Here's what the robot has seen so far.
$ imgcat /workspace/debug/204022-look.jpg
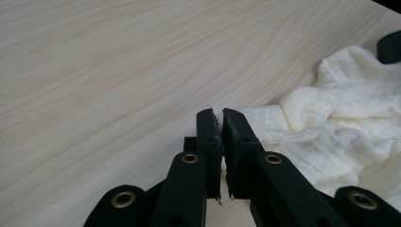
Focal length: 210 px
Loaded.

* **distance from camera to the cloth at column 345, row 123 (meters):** 0.179
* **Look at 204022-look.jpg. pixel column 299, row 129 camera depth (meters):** 0.167
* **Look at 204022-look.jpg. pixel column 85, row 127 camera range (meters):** 0.165
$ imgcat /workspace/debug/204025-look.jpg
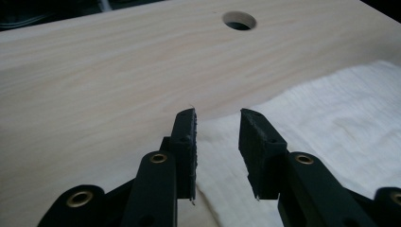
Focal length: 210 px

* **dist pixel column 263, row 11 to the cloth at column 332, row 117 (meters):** 0.196
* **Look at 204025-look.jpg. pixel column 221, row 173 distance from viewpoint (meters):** 0.167
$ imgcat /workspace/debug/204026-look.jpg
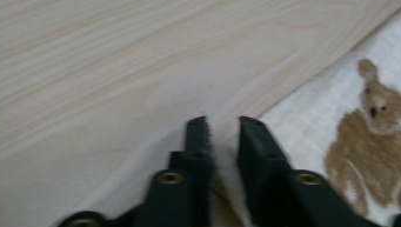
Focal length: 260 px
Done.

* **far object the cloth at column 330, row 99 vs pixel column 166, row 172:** cloth at column 330, row 99
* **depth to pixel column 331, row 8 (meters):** 0.177
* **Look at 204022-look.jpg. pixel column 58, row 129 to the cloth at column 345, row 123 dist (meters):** 0.240
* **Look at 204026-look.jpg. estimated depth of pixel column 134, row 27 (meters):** 0.154
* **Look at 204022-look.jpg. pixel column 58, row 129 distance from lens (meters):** 0.162
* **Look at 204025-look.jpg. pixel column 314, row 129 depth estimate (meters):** 0.200
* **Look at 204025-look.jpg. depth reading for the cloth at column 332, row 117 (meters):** 0.210
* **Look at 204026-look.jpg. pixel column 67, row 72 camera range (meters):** 0.133
